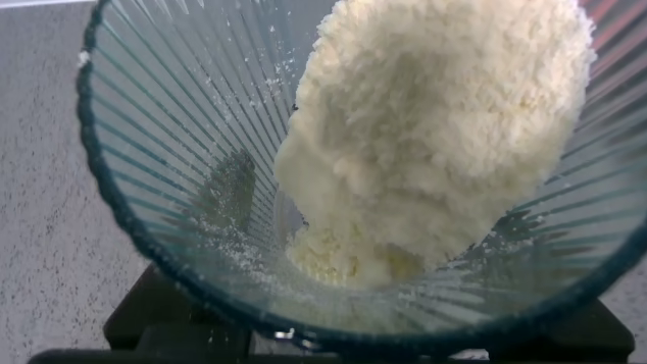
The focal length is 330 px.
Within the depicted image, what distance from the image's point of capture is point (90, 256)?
0.943 feet

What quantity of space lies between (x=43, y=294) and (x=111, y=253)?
69 millimetres

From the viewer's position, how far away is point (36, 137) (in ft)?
1.11

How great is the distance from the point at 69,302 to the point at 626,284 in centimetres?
42.5

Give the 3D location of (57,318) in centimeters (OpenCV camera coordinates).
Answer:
(-22.5, 11.6, 27.4)

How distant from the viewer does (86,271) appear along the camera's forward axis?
11.15 inches

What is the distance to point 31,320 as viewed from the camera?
0.28 metres

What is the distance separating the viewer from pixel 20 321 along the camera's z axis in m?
0.28

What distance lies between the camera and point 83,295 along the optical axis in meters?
0.28

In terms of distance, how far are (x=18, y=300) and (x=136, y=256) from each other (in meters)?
0.11

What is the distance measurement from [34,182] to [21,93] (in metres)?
0.12

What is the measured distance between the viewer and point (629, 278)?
0.733ft

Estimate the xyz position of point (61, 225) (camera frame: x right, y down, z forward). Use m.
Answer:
(-0.245, 0.041, 0.301)

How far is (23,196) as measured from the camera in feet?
1.04

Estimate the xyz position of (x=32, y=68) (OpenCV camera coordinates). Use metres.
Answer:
(-0.338, -0.132, 0.373)

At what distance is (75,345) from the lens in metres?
0.26

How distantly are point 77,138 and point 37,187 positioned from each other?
2.37 inches
